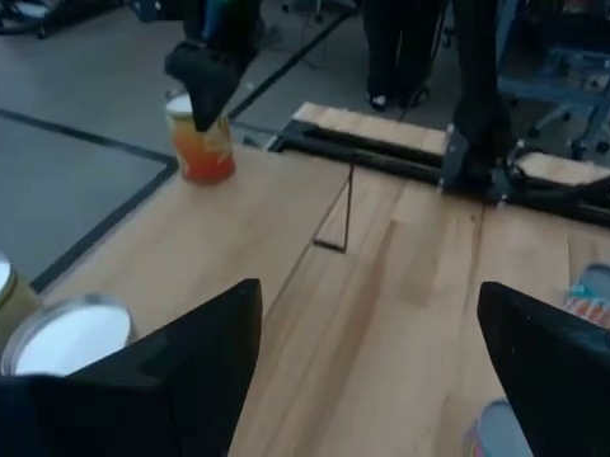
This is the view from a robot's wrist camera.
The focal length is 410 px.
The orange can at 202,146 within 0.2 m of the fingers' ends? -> No.
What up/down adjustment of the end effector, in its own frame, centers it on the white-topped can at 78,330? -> Down: 0.084 m.
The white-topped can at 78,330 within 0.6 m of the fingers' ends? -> Yes.
